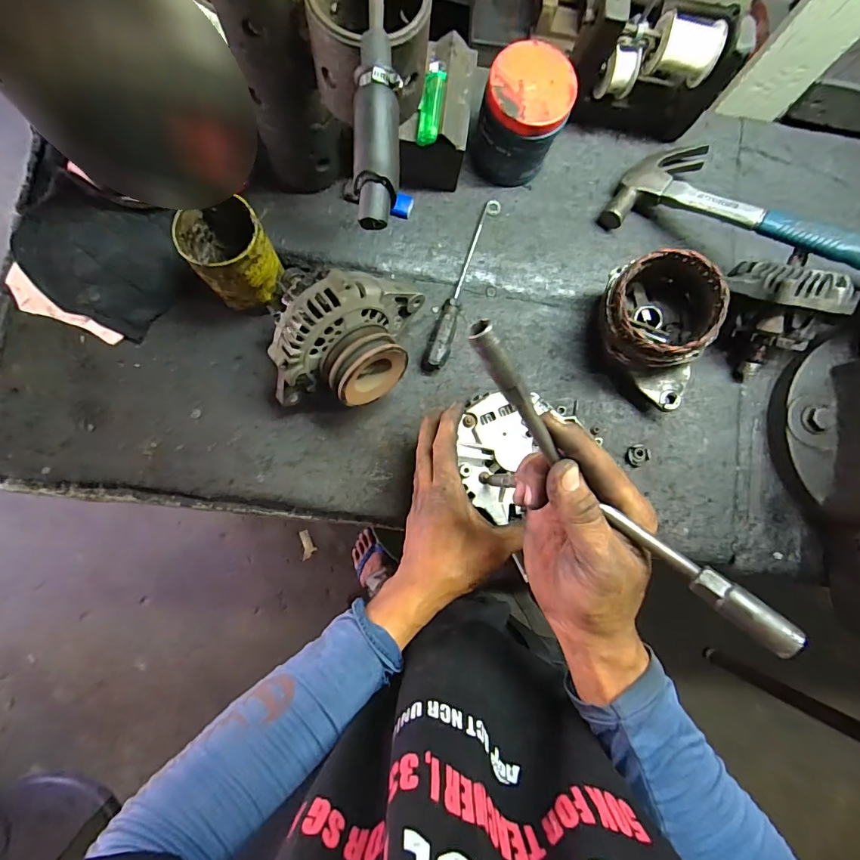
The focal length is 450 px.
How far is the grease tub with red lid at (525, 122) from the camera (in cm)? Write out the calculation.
Edges: (543, 40), (505, 187)
Actual span across the line of sight ≈ 17.0 cm
Apparent span = √((543 - 505)² + (187 - 40)²) = 152 px
Depth = focal length × actual span / apparent span = 450 × 17.0 / 152 = 50.3 cm
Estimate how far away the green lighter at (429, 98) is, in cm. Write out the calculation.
Edges: (437, 61), (425, 146)
Actual span across the line of sight ≈ 8.8 cm
Apparent span = √((437 - 425)² + (146 - 61)²) = 86 px
Depth = focal length × actual span / apparent span = 450 × 8.8 / 86 = 46.0 cm
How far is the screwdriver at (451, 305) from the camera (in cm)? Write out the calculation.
Edges: (489, 203), (427, 373)
Actual span across the line of sight ≈ 21.3 cm
Apparent span = √((489 - 427)² + (373 - 203)²) = 181 px
Depth = focal length × actual span / apparent span = 450 × 21.3 / 181 = 53.0 cm
